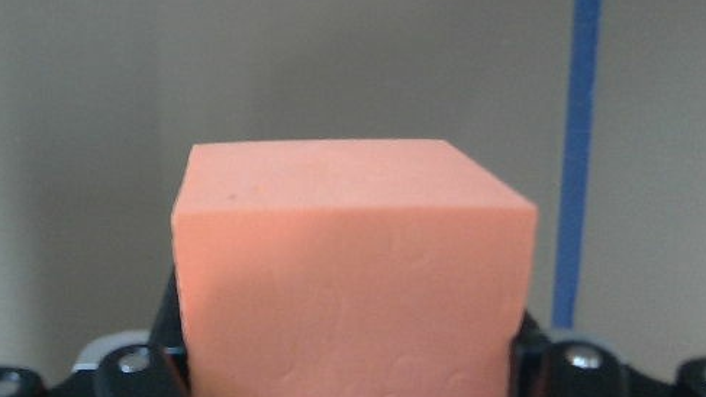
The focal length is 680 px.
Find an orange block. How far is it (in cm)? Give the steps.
Position in the image: (354, 271)
Edge pixels: (181, 311), (521, 311)
Size in the image = 521 - 181 = 340 px
Actual size ≈ 5.9 cm
Distance from the camera = focal length · actual size / size in the image = 680 · 5.9 / 340 = 11.8 cm
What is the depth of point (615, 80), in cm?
24.6
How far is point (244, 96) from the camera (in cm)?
23.8
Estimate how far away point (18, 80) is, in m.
0.233
